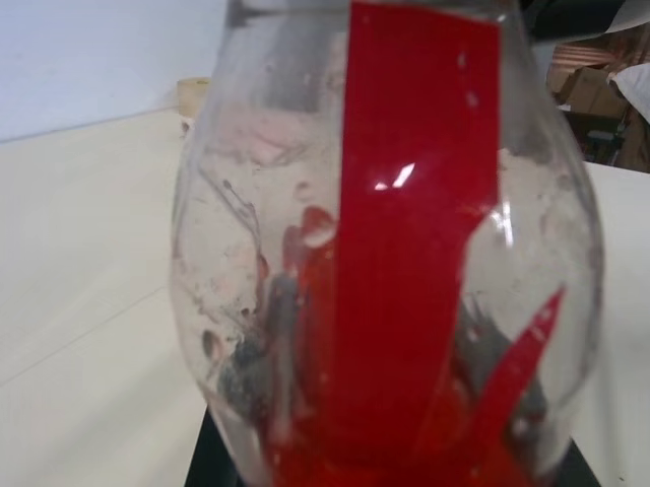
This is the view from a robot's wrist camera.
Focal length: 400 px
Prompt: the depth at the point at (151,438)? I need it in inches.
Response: Somewhere near 8 in.

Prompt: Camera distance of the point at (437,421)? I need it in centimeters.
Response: Approximately 7 cm.

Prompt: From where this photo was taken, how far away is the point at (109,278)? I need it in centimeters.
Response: 29 cm from the camera.

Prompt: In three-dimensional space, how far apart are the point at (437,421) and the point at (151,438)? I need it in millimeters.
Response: Roughly 174 mm.

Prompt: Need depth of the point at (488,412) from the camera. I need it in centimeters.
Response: Maybe 12 cm.

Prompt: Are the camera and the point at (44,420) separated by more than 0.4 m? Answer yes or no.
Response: no

